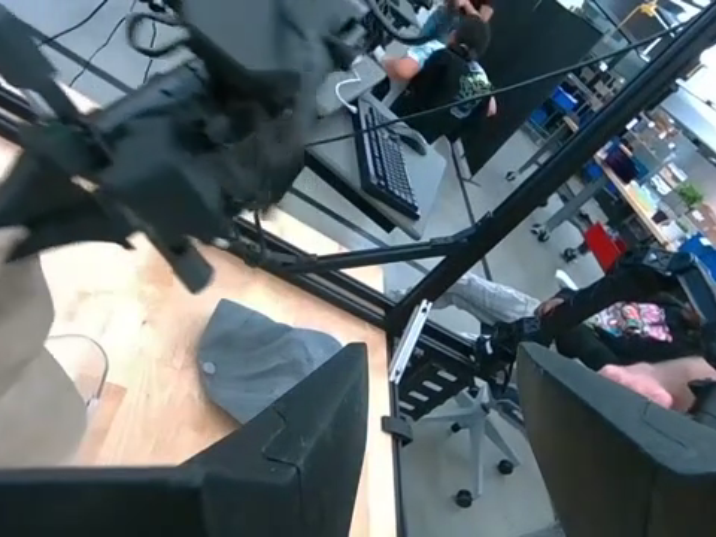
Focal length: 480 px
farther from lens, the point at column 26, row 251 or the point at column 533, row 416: The point at column 26, row 251.
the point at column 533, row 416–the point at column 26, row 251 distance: 29.3 centimetres.
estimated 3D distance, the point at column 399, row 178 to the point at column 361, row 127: 18.1 centimetres.
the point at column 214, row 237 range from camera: 27.2 centimetres.
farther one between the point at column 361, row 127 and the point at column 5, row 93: The point at column 361, row 127.
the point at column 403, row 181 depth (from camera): 120.3 centimetres.
